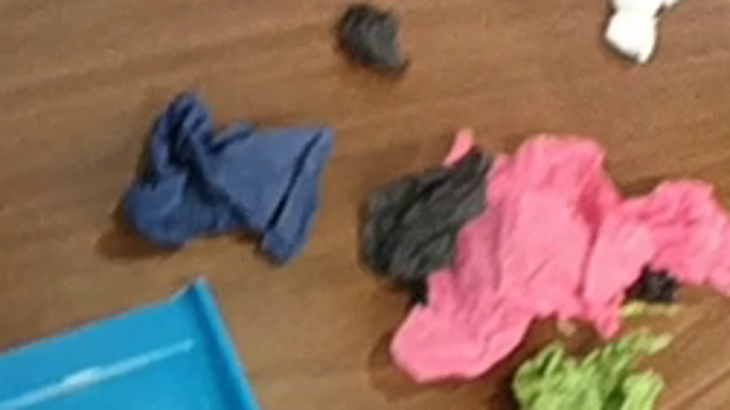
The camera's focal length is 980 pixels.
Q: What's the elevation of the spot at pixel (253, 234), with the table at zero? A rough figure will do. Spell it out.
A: Zero centimetres
